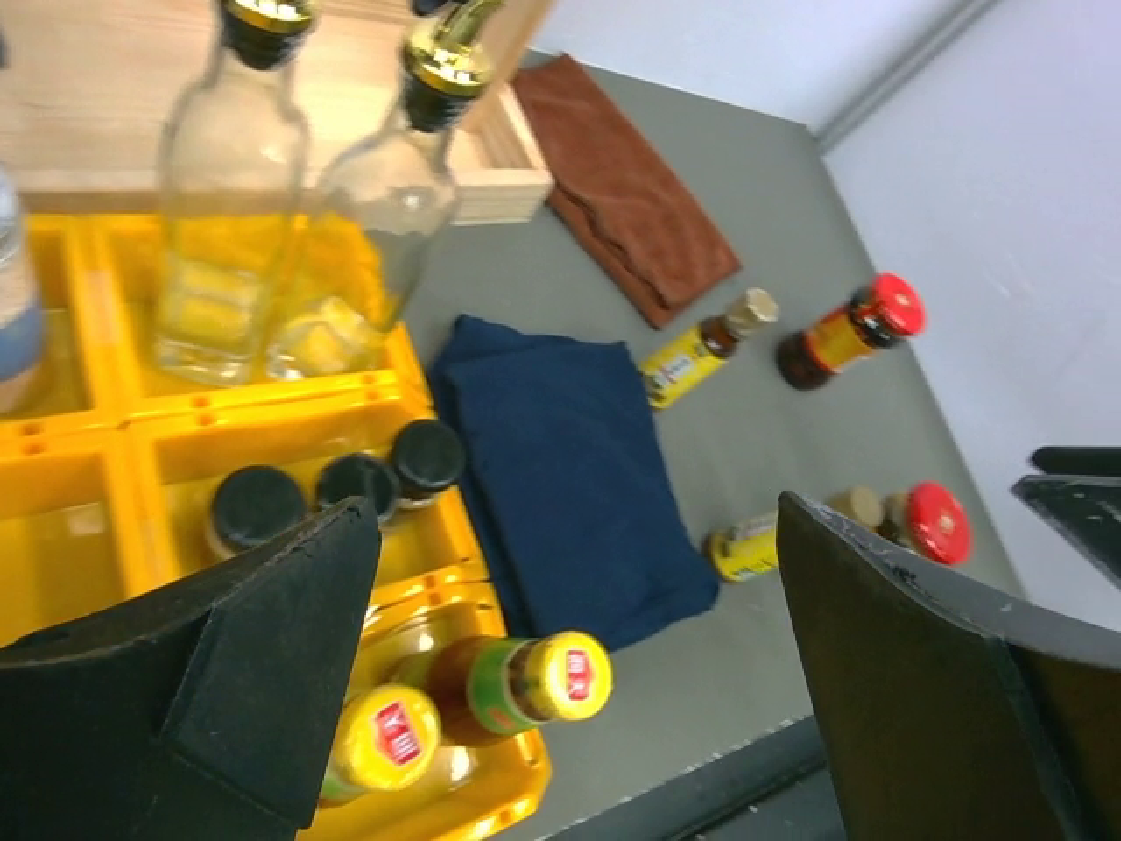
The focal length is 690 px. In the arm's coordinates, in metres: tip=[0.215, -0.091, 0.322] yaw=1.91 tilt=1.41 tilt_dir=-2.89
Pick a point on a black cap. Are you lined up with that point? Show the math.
Black cap: at (258, 503)
Going straight down, the gripper lands at: (316, 688)
Error right in the image ≈ -0.056 m
Error up in the image ≈ 0.062 m
Image right, in the arm's axes = (cos(yaw), sin(yaw)) = (cos(1.91), sin(1.91)) = (-0.333, 0.943)
Image up, in the arm's axes = (-sin(yaw), cos(yaw)) = (-0.943, -0.333)
Move = error right × image right + error up × image up = -0.056 × (-0.333, 0.943) + 0.062 × (-0.943, -0.333) = (-0.040, -0.073) m
Goal = tip + move = (0.215, -0.091) + (-0.040, -0.073) = (0.175, -0.164) m
Length of the move = √((-0.040)² + (-0.073)²) = 0.083 m
Lined up (within 0.02 m)? 0.083 ≥ 0.02, so no
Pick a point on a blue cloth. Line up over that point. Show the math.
Blue cloth: at (585, 544)
Going straight down, the gripper lands at: (316, 688)
Error right in the image ≈ 0.152 m
Error up in the image ≈ 0.100 m
Image right, in the arm's axes = (cos(yaw), sin(yaw)) = (cos(1.91), sin(1.91)) = (-0.333, 0.943)
Image up, in the arm's axes = (-sin(yaw), cos(yaw)) = (-0.943, -0.333)
Move = error right × image right + error up × image up = 0.152 × (-0.333, 0.943) + 0.100 × (-0.943, -0.333) = (-0.145, 0.110) m
Goal = tip + move = (0.215, -0.091) + (-0.145, 0.110) = (0.070, 0.019) m
Length of the move = √((-0.145)² + 0.110²) = 0.182 m
Lined up before moving (within 0.02 m)? 0.182 ≥ 0.02, so no
